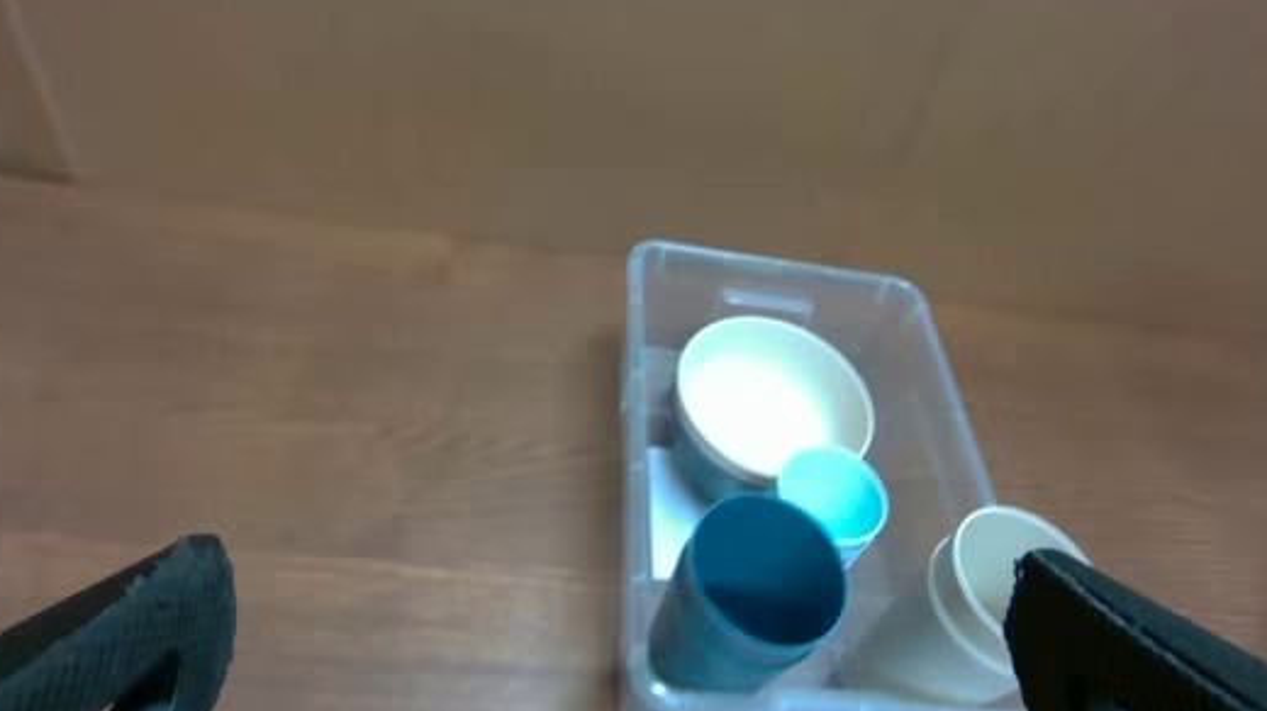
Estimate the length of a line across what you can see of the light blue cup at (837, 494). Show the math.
Real size ≈ 7.4 cm
Edges: (798, 454), (876, 535)
Size in pixels = √((876 - 798)² + (535 - 454)²) = 112 px
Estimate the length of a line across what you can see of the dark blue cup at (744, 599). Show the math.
Real size ≈ 9.1 cm
Edges: (676, 571), (827, 634)
Size in pixels = √((827 - 676)² + (634 - 571)²) = 164 px
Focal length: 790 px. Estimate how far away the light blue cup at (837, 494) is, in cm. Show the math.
Depth = focal length · real size / size in pixels = 790 · 7.4 / 112 = 52.2 cm
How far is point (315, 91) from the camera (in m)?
0.722
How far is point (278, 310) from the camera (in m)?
0.738
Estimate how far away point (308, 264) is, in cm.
78.3
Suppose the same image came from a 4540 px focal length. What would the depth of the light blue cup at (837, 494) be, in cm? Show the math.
Depth = focal length · real size / size in pixels = 4540 · 7.4 / 112 = 300.0 cm
